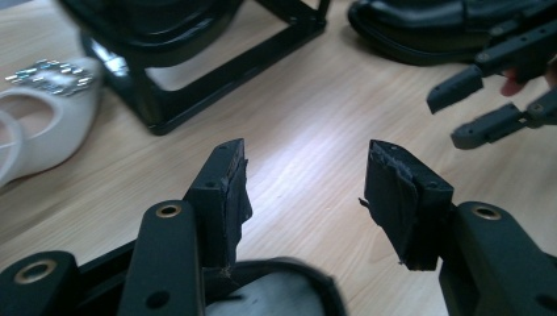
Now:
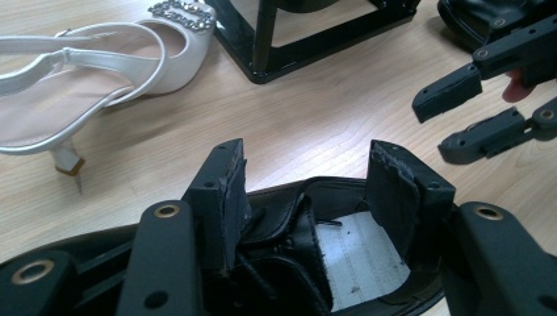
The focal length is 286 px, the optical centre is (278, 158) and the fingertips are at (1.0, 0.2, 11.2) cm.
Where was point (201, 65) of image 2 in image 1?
[91, 126]
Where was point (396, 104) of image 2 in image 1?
[312, 130]
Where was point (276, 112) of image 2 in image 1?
[180, 165]
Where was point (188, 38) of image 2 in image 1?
[61, 106]
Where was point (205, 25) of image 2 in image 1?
[82, 86]
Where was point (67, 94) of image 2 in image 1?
out of view
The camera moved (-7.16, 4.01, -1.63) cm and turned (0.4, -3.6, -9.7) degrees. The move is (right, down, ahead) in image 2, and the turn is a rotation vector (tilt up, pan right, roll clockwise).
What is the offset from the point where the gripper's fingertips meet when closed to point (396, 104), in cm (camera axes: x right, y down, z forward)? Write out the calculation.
Same point in image 1: (312, 130)
Lens distortion: small
Corrected for the turn = (312, 130) rotated by (-0.4, 3.6, 9.7) degrees = (334, 139)
Shift in x = 334 - 396 = -62 px
Pixels from centre = 334 - 278 = 56 px
Depth = (focal length * move right - pixels from centre * move ahead) / shift = (286 * (-7.16) - 56 * (-1.63)) / (-62) = (-2047.76 - (-91.28)) / (-62) = -1956.48 / (-62) = 31.6 cm
Right of the camera = (x - centre x) * depth / focal length = (396 - 278) * 31.6 / 286 = 13.0 cm
Down from the camera = (y - centre y) * depth / focal length = (104 - 158) * 31.6 / 286 = -6.0 cm
From the fingertips = (right, down, depth) - fingertips = (13.0, -6.0, 31.6) - (1.0, 0.2, 11.2) = (12.0, -6.2, 20.4) cm
Between the fingers? no
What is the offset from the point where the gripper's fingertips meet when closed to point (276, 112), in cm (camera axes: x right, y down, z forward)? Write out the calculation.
Same point in image 1: (180, 165)
Lens distortion: small
Corrected for the turn = (180, 165) rotated by (-0.4, 3.6, 9.7) degrees = (200, 152)
Shift in x = 200 - 276 = -76 px
Pixels from centre = 200 - 278 = -78 px
Depth = (focal length * move right - pixels from centre * move ahead) / shift = (286 * (-7.16) - (-78) * (-1.63)) / (-76) = (-2047.76 - 127.14) / (-76) = -2174.9 / (-76) = 28.6 cm
Right of the camera = (x - centre x) * depth / focal length = (276 - 278) * 28.6 / 286 = -0.2 cm
Down from the camera = (y - centre y) * depth / focal length = (112 - 158) * 28.6 / 286 = -4.6 cm
From the fingertips = (right, down, depth) - fingertips = (-0.2, -4.6, 28.6) - (1.0, 0.2, 11.2) = (-1.2, -4.8, 17.4) cm
Between the fingers? no
